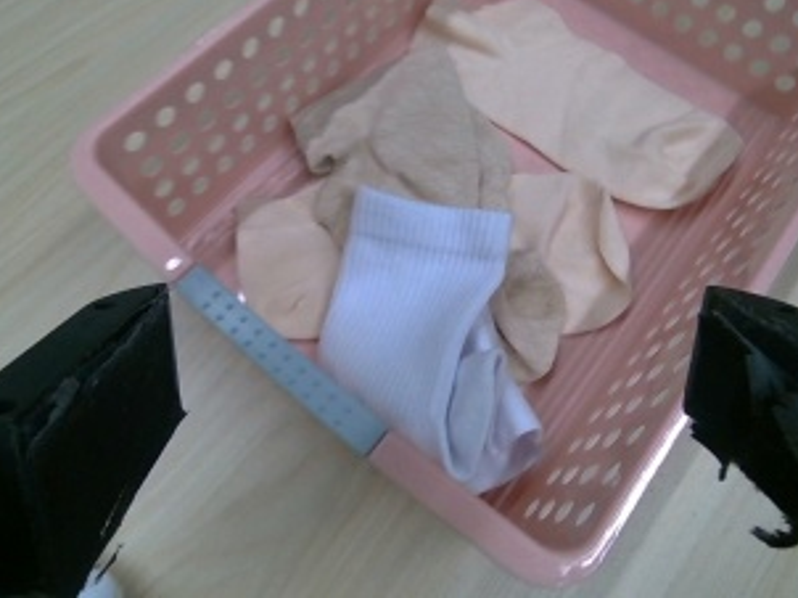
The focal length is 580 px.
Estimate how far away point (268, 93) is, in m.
0.260
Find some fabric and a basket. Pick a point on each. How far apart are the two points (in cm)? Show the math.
Fabric: at (553, 88), depth ≈ 31.0 cm
Basket: at (778, 41), depth ≈ 28.4 cm
Offset in the image plane ≈ 10.6 cm
Depth offset = 31.0 - 28.4 = 2.6 cm
Total distance = √(offset in the image plane² + depth offset²) = √(10.6² + 2.6²) = 10.9 cm
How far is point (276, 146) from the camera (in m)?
0.287
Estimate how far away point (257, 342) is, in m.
0.172
